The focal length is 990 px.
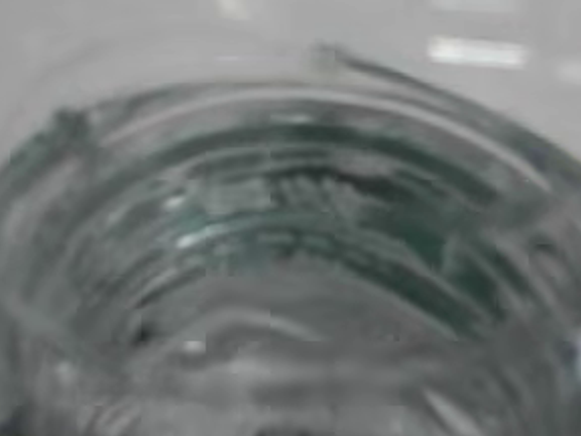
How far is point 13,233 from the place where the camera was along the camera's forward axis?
22.3 cm

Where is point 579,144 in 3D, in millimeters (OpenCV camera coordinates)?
(77, -20, 267)

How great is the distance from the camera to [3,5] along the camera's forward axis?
0.972 ft

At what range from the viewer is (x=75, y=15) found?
29.6 centimetres

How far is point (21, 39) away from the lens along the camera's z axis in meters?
0.285

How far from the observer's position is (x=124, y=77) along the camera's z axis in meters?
0.272

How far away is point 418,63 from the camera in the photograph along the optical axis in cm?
29.0

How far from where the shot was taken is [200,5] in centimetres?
30.5

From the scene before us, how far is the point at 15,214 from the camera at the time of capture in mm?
227

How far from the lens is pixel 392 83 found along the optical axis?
275mm
